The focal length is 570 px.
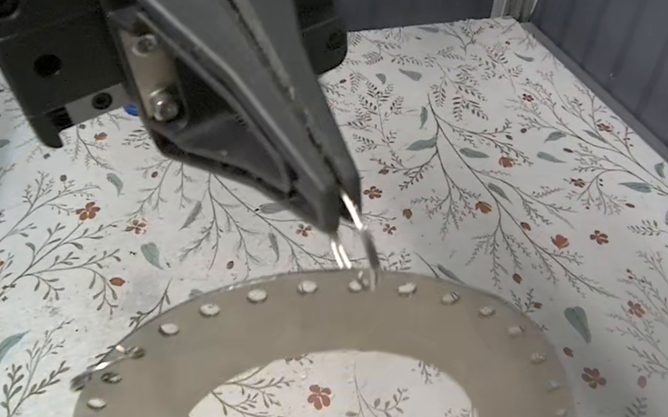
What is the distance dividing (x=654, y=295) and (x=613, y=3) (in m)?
0.389

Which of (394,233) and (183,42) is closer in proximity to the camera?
(183,42)

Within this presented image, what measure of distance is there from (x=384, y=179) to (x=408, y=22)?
0.362m

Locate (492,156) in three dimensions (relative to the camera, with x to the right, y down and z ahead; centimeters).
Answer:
(16.9, -5.4, 59.2)

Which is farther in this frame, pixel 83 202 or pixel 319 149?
pixel 83 202

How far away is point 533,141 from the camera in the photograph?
610 mm

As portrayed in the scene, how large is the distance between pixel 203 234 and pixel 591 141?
0.423 meters

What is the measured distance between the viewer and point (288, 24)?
0.129 meters

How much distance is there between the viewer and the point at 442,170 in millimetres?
572

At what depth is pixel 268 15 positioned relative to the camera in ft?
0.423

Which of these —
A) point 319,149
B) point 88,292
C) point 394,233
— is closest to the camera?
point 319,149

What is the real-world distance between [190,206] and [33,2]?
1.290 feet

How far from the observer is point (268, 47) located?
127 millimetres

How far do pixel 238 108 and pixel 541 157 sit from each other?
52.5 centimetres

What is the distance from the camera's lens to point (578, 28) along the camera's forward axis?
29.74 inches

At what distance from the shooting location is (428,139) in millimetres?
605

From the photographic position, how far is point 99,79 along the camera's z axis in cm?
16.9

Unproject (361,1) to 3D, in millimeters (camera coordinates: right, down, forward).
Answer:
(40, -276, 783)

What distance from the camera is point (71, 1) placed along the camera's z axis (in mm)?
142

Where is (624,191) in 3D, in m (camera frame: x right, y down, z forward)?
(0.296, -0.017, 0.562)

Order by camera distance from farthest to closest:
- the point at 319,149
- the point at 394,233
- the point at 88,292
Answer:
the point at 394,233 → the point at 88,292 → the point at 319,149

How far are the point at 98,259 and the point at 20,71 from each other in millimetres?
349
